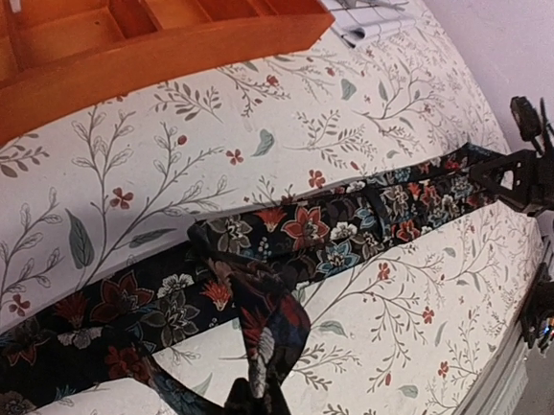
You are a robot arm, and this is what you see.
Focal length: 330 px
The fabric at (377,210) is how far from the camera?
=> about 25.1 cm
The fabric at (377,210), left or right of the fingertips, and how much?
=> 9.7 cm to the right
